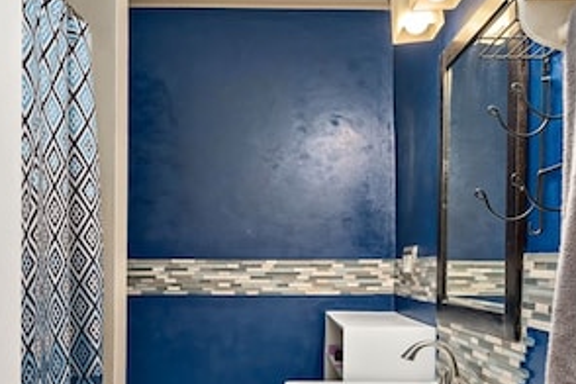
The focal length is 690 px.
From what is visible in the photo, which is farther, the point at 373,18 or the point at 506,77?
the point at 373,18

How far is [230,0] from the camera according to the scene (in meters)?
3.10

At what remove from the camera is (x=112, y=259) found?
6.69ft

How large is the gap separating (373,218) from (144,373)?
1.22 m

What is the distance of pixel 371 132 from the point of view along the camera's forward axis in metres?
3.09

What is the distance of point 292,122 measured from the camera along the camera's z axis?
3067 mm

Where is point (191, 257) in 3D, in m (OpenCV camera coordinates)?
(-0.43, 0.29, 2.99)

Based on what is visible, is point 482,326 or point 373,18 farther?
point 373,18

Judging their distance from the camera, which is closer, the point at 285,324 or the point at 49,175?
the point at 49,175

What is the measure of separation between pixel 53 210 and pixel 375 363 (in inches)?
51.1

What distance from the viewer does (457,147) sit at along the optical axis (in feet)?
7.16

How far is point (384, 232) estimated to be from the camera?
3057 mm

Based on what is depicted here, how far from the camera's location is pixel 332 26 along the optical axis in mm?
3136

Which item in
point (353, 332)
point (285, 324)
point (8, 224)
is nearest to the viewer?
point (8, 224)

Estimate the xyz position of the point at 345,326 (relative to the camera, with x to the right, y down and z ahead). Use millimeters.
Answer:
(208, 487, 2453)

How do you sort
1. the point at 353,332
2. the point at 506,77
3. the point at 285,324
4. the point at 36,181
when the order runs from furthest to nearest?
the point at 285,324 > the point at 353,332 > the point at 506,77 > the point at 36,181

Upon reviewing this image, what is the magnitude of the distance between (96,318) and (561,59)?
1.23 metres

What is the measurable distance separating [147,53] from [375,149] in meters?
1.09

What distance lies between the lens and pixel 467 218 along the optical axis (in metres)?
2.05

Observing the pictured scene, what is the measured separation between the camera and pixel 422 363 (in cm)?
239

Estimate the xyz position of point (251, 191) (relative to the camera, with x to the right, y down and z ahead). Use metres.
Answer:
(-0.16, 0.00, 3.03)

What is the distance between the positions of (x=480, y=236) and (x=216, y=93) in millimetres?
1534

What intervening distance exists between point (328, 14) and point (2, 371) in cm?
254
